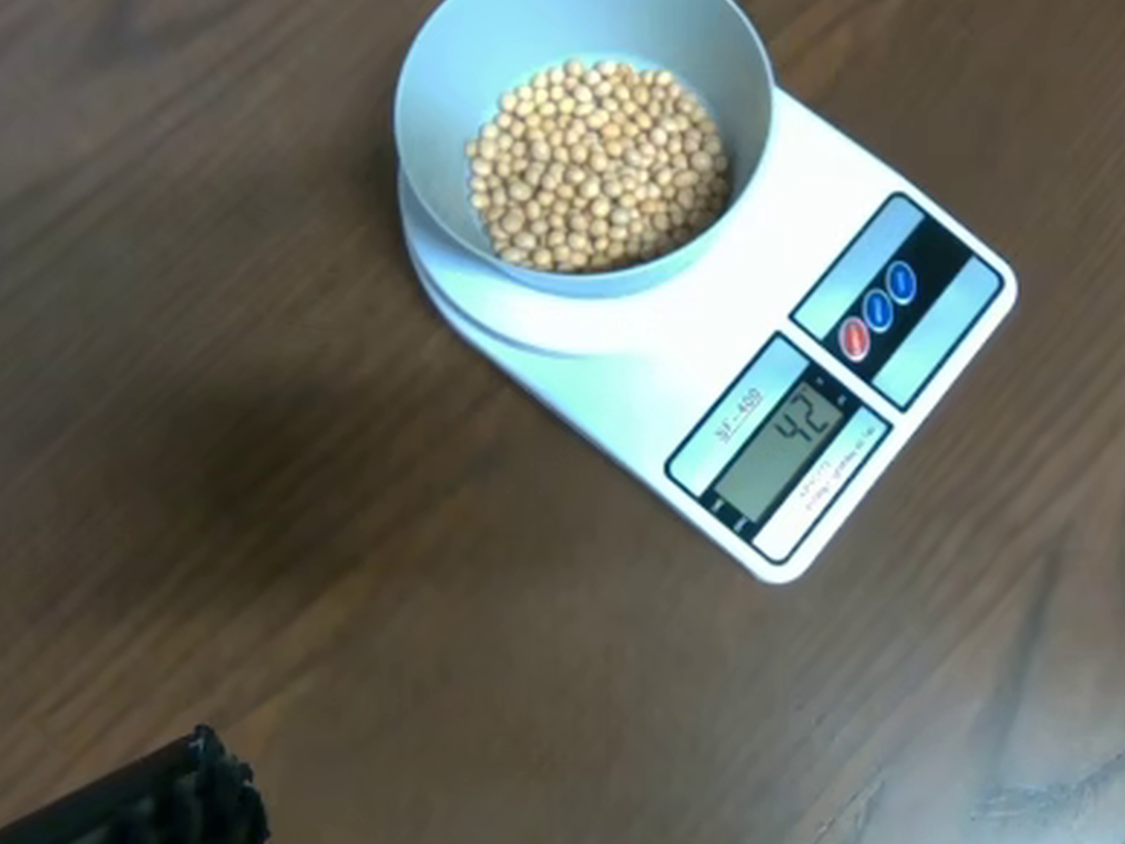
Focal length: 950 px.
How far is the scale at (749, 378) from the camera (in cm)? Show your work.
Real size ≈ 15.3 cm
Edges: (565, 421), (813, 114)
Apparent size = √((813 − 565)² + (421 − 114)²) = 395 px
Distance = focal length × real size ÷ apparent size = 950 × 15.3 ÷ 395 = 36.8 cm
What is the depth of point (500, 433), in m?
0.359
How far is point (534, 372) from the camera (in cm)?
34.1
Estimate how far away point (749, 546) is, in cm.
33.3
